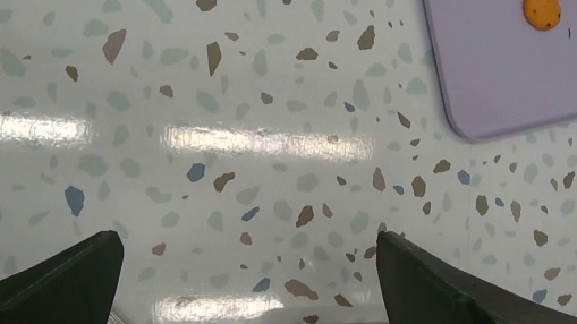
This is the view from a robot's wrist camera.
I need the 3D location of the orange cookie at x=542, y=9 in the camera's coordinate frame (x right, y down, z forward). What is it in cm? Answer: 26.7, -15.5, 43.0
